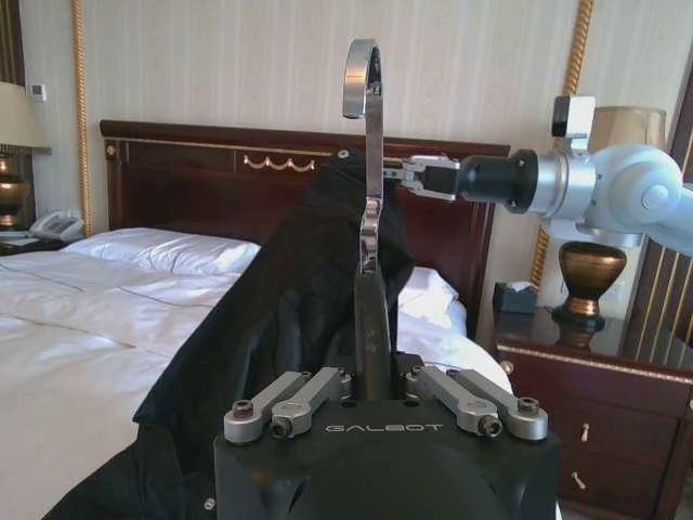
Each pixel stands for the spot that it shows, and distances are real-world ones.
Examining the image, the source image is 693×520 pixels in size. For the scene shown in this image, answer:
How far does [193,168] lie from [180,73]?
46.5cm

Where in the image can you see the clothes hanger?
(368, 217)

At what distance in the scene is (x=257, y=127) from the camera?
6.547 feet

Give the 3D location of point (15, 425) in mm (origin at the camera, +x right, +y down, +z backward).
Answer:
(-542, 259, -687)

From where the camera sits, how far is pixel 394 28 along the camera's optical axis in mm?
1757

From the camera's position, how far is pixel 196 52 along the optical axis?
200.8 centimetres

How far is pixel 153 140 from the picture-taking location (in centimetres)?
207.8

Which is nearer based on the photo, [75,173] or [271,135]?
[271,135]

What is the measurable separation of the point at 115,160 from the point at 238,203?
71.7 centimetres

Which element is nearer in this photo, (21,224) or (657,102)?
(657,102)

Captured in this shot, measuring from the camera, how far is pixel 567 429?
4.299 feet

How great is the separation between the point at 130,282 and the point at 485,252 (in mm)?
1336

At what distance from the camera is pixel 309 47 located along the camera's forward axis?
186.5 cm

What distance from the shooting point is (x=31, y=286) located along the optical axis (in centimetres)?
121.0

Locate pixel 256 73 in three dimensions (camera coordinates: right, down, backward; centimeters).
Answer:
(-42.8, -88.6, -194.9)

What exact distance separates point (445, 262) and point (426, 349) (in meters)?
0.89

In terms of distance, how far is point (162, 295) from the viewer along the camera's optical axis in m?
1.20

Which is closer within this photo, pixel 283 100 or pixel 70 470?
pixel 70 470
